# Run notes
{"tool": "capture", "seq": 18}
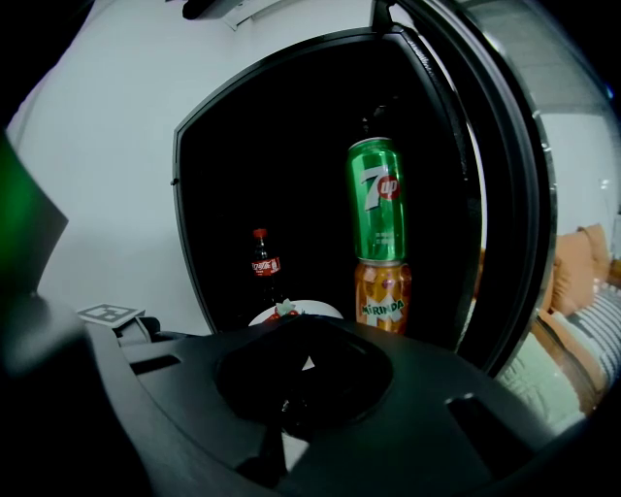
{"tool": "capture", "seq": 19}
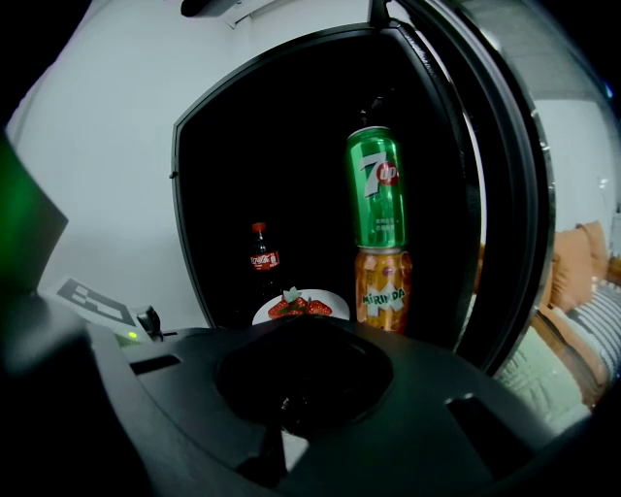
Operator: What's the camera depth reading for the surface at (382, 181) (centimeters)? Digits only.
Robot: 9.9
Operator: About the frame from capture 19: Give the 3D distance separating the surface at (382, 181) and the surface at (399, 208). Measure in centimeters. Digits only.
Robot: 2.4
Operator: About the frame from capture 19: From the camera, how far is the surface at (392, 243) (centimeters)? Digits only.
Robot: 10.8
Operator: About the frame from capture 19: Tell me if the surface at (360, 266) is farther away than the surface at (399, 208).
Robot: yes
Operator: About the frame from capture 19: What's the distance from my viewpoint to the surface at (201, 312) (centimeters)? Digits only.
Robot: 19.5
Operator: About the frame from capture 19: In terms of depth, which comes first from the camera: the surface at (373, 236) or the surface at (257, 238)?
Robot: surface at (373, 236)
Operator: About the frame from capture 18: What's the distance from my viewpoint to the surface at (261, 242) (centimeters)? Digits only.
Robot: 25.8
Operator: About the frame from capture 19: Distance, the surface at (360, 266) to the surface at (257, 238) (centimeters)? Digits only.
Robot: 19.1
